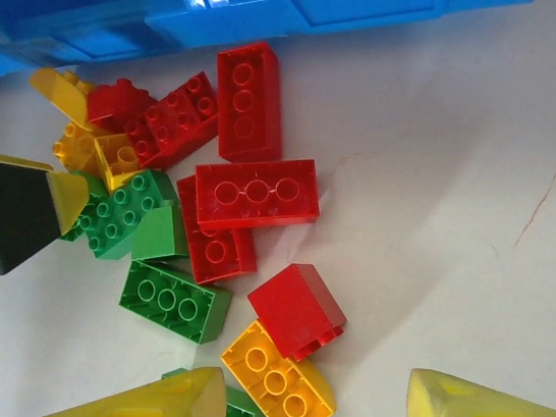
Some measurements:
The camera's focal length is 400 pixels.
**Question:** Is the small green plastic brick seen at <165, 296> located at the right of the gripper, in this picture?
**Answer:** nope

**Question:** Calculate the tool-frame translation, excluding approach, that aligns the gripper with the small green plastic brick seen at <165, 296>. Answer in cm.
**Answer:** 9.1 to the left, 6.4 down

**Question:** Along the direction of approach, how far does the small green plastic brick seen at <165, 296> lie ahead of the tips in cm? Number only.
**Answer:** 13.2

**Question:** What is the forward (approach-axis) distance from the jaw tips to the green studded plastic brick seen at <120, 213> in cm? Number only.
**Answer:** 16.7

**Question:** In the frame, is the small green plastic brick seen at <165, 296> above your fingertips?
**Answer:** yep

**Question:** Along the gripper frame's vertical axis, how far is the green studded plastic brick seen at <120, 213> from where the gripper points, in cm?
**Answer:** 2.5 down

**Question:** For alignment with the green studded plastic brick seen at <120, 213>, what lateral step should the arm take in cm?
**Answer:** 12.5 to the left

